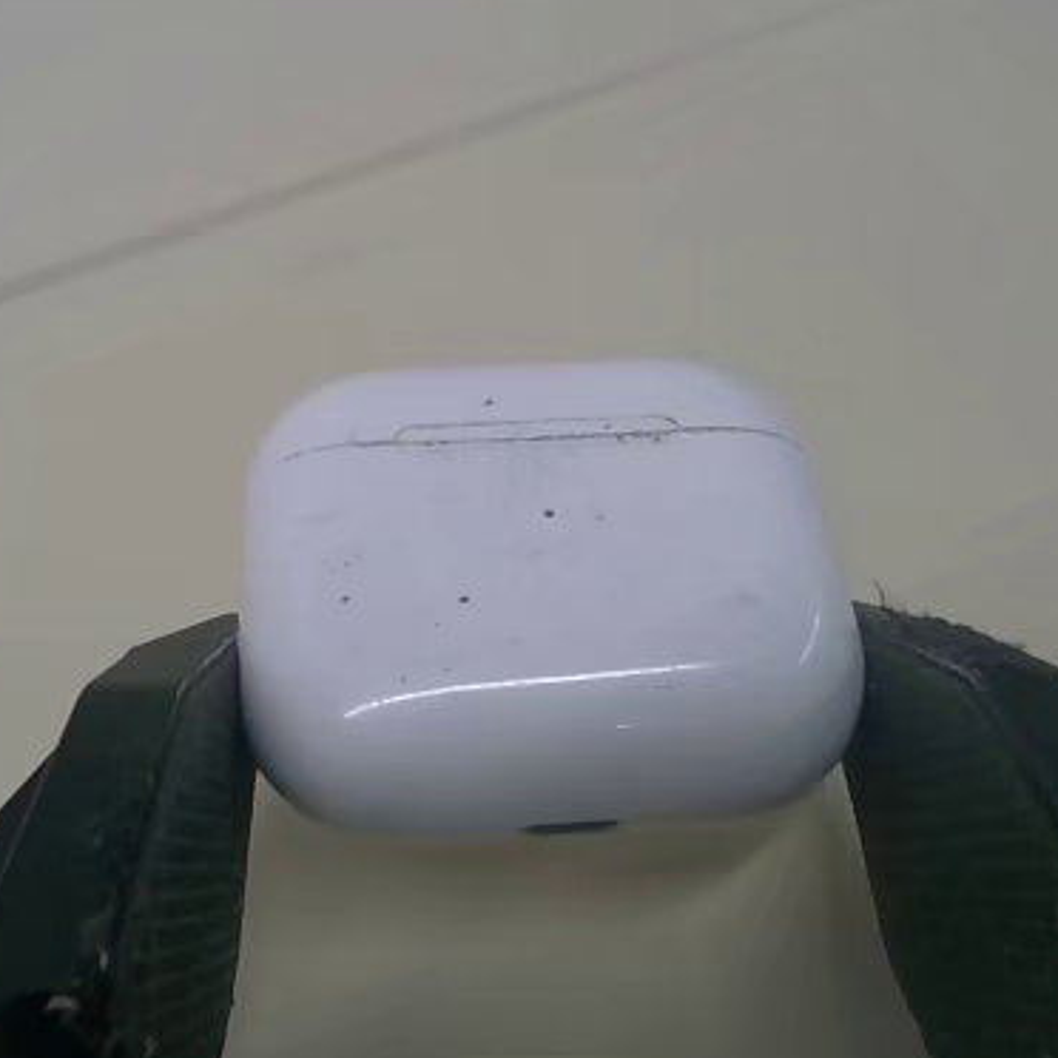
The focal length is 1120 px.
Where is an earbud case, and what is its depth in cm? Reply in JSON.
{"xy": [547, 621], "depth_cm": 8.4}
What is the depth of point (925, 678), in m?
0.08
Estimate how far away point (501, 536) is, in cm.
8.9
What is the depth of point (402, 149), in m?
0.20
